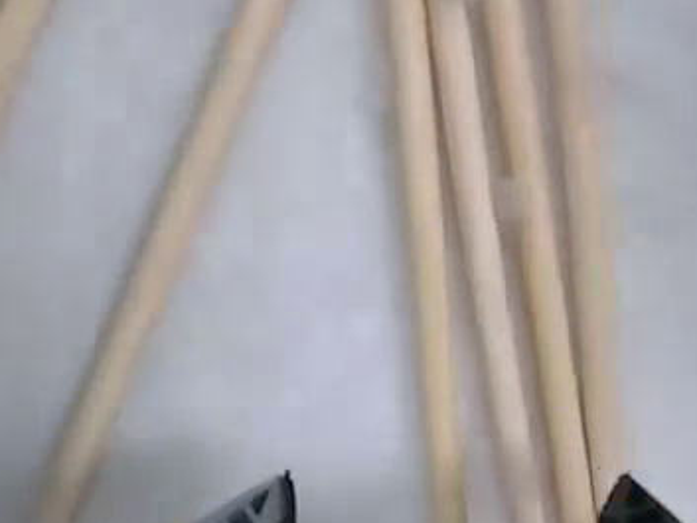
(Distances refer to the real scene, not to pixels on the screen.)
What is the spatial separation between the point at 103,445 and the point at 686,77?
0.336 feet

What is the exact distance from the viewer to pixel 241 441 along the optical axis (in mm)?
142

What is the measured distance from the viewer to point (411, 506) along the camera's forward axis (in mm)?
144

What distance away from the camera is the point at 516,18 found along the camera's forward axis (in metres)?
0.126

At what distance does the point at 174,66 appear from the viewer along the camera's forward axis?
0.127 metres

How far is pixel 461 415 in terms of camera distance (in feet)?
0.454

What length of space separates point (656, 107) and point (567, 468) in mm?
56

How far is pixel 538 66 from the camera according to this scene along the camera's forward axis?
12.9 centimetres

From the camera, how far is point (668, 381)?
0.138 metres

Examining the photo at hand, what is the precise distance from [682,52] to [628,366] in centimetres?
4.6

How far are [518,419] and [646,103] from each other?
5.0 cm

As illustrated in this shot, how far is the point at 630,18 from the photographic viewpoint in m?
0.124

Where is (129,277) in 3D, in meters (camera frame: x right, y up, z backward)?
(-0.033, -0.002, -0.135)

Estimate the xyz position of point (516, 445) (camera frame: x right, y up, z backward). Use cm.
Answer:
(2.6, -2.9, -14.0)

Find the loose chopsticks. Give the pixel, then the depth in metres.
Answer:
[488, 265], 0.131 metres
